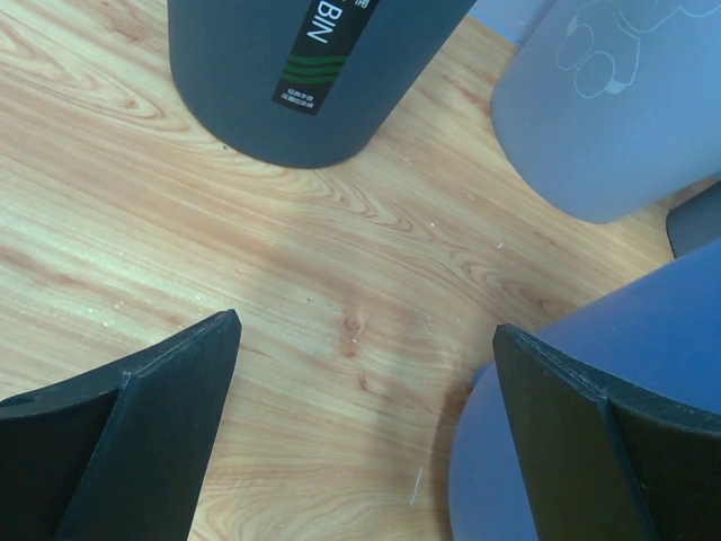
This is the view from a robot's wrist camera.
left or right from the fingertips to the black label - Left
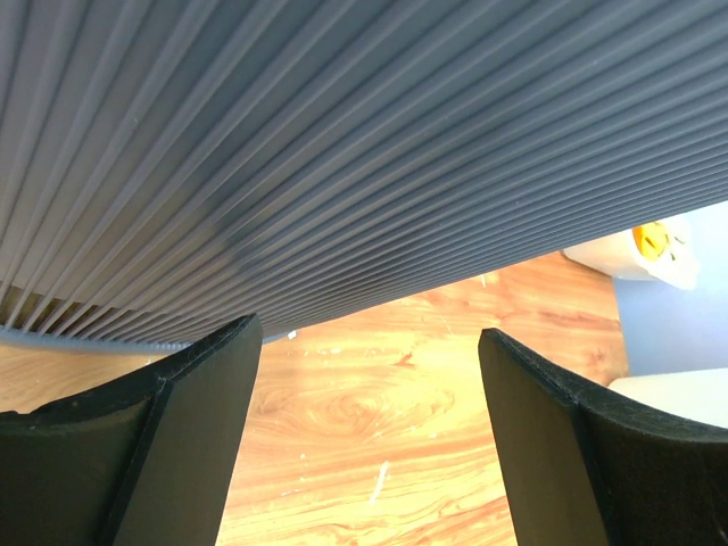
left or right from the fingertips to the large slatted container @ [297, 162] - Left
